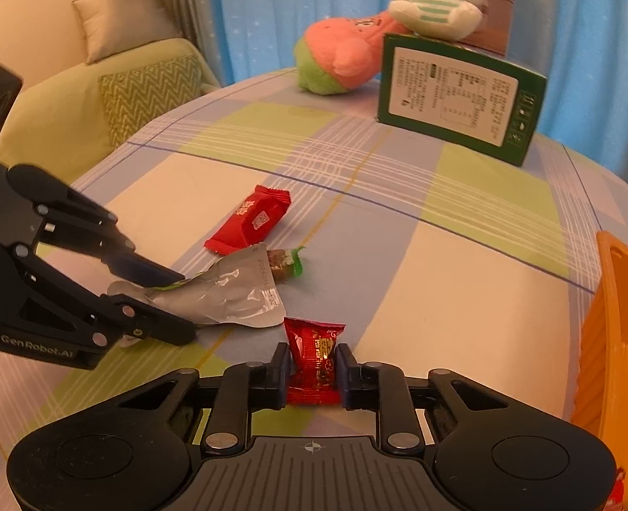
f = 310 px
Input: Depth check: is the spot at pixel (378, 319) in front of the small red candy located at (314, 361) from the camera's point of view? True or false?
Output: false
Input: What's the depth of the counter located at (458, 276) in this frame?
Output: about 0.210 m
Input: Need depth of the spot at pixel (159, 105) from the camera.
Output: about 0.966 m
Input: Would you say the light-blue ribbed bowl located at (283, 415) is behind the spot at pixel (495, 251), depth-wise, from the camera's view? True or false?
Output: not in the image
